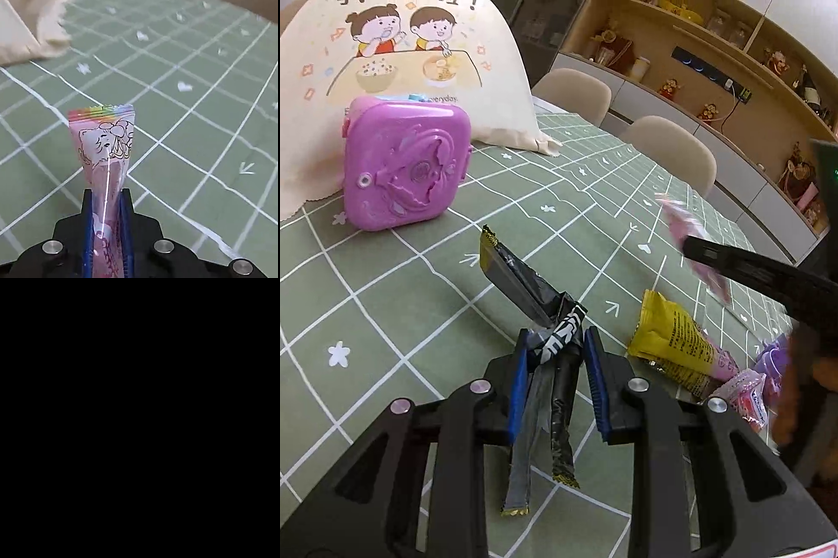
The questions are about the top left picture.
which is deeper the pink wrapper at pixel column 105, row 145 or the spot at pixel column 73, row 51 spot at pixel column 73, row 51
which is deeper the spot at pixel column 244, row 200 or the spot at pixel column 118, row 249 spot at pixel column 244, row 200
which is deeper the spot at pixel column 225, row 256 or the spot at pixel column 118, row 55 spot at pixel column 118, row 55
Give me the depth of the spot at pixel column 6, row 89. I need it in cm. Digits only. 23.6
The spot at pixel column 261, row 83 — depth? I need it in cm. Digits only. 27.0
